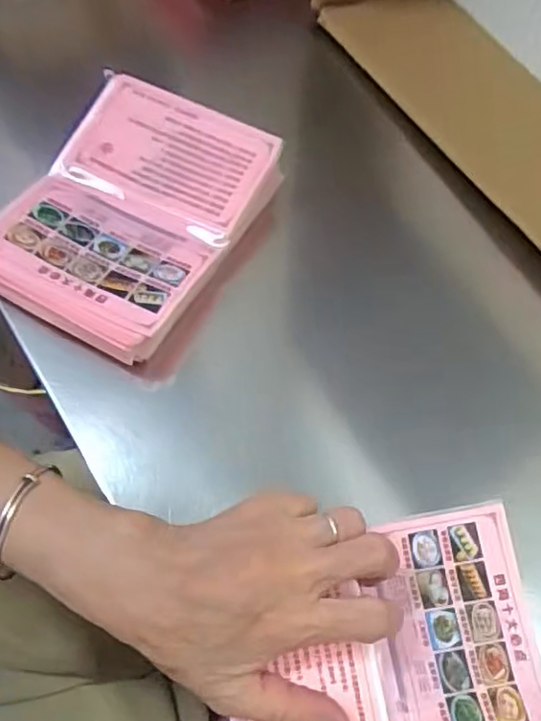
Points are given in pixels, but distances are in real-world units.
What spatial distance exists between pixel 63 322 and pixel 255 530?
6.76 inches

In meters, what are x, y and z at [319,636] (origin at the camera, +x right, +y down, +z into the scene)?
(0.022, 0.126, 0.267)

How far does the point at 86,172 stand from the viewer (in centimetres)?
42.2

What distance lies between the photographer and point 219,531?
0.292 metres

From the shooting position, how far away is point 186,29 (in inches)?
24.21

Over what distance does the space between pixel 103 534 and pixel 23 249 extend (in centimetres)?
18.5

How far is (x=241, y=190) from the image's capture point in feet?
1.336

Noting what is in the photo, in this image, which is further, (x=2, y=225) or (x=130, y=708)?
(x=130, y=708)

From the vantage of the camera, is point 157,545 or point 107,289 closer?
point 157,545

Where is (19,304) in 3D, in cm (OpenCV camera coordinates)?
(-14.8, -3.1, 38.2)

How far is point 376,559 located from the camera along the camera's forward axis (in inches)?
10.90

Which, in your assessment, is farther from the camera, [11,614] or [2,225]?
[11,614]

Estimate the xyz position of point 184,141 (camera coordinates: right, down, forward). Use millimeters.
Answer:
(-54, -138, 424)

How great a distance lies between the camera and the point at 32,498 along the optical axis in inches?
12.16

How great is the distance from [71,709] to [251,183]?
0.387 meters

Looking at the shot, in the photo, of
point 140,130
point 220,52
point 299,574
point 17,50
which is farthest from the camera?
point 17,50

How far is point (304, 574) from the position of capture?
27.7 centimetres

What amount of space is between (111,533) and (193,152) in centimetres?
25.3

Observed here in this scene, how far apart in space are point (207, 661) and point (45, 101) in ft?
2.415

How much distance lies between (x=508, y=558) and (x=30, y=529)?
24.9 centimetres

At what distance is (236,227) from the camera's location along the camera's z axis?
0.406m

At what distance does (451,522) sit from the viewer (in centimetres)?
32.5

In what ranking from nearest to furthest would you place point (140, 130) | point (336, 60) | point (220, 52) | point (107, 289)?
1. point (107, 289)
2. point (140, 130)
3. point (336, 60)
4. point (220, 52)
